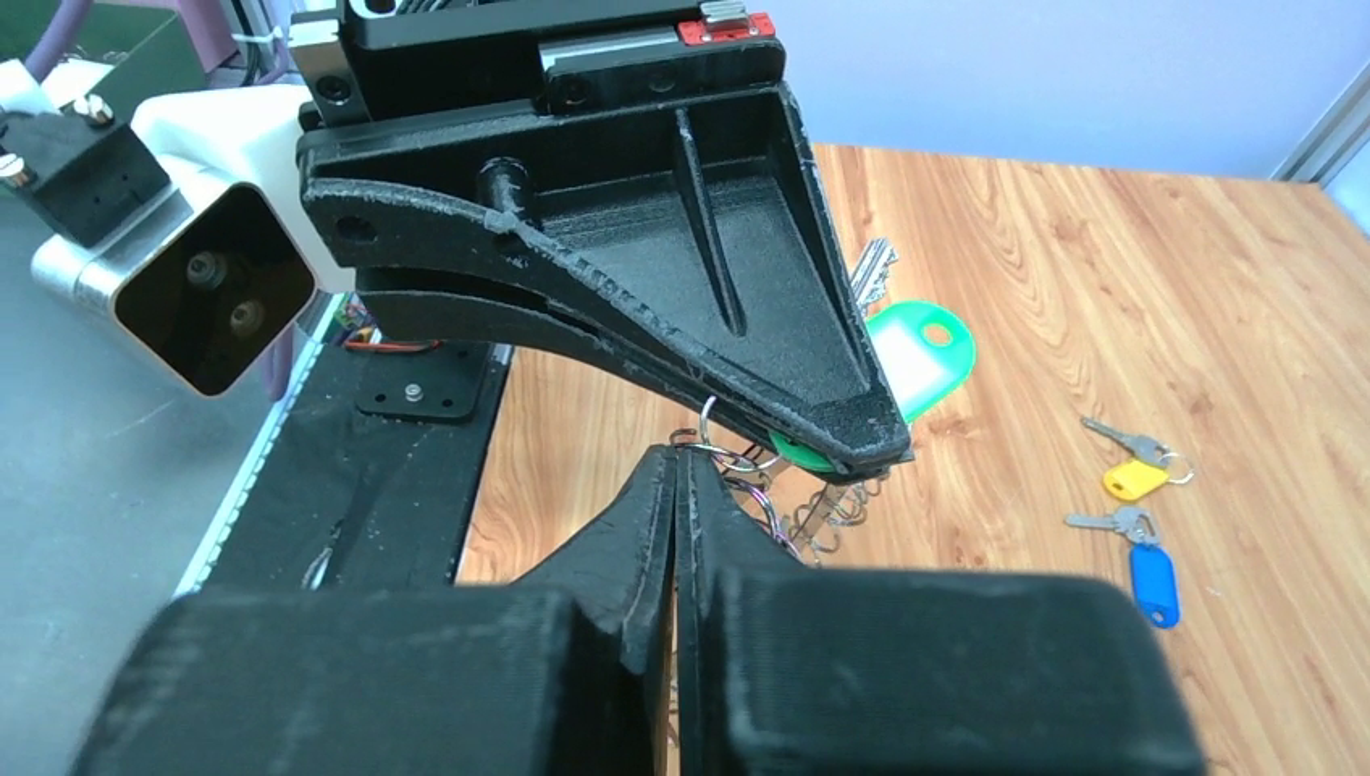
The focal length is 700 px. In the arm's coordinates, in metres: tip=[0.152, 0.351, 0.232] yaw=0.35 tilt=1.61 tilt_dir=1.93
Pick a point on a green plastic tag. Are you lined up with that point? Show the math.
Green plastic tag: pixel (920, 335)
Going straight down, the gripper lands at: (622, 746)
Error right in the picture ≈ 0.051 m
Error up in the picture ≈ 0.012 m
Picture right, in the arm's axes = (cos(yaw), sin(yaw)) = (cos(0.35), sin(0.35)) = (0.939, 0.343)
Picture up, in the arm's axes = (-sin(yaw), cos(yaw)) = (-0.343, 0.939)
Move = error right * picture right + error up * picture up = 0.051 * (0.939, 0.343) + 0.012 * (-0.343, 0.939) = (0.044, 0.029) m
Goal = tip + move = (0.152, 0.351) + (0.044, 0.029) = (0.196, 0.380) m
Length of the move = sqrt(0.044^2 + 0.029^2) = 0.053 m
Lined up (within 0.02 m)? 0.053 >= 0.02, so no
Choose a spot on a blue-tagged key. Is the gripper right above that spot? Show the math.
Blue-tagged key: pixel (1154, 569)
Going straight down, the gripper lands at: (622, 746)
Error right in the picture ≈ 0.286 m
Error up in the picture ≈ 0.093 m
Picture right, in the arm's axes = (cos(yaw), sin(yaw)) = (cos(0.35), sin(0.35)) = (0.939, 0.343)
Picture up, in the arm's axes = (-sin(yaw), cos(yaw)) = (-0.343, 0.939)
Move = error right * picture right + error up * picture up = 0.286 * (0.939, 0.343) + 0.093 * (-0.343, 0.939) = (0.237, 0.185) m
Goal = tip + move = (0.152, 0.351) + (0.237, 0.185) = (0.389, 0.536) m
Length of the move = sqrt(0.237^2 + 0.185^2) = 0.301 m
Lined up (within 0.02 m)? 0.301 >= 0.02, so no
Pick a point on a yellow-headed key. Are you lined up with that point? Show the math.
Yellow-headed key: pixel (1134, 477)
Going straight down, the gripper lands at: (622, 746)
Error right in the picture ≈ 0.301 m
Error up in the picture ≈ 0.153 m
Picture right, in the arm's axes = (cos(yaw), sin(yaw)) = (cos(0.35), sin(0.35)) = (0.939, 0.343)
Picture up, in the arm's axes = (-sin(yaw), cos(yaw)) = (-0.343, 0.939)
Move = error right * picture right + error up * picture up = 0.301 * (0.939, 0.343) + 0.153 * (-0.343, 0.939) = (0.230, 0.247) m
Goal = tip + move = (0.152, 0.351) + (0.230, 0.247) = (0.382, 0.598) m
Length of the move = sqrt(0.230^2 + 0.247^2) = 0.338 m
Lined up (within 0.02 m)? 0.338 >= 0.02, so no
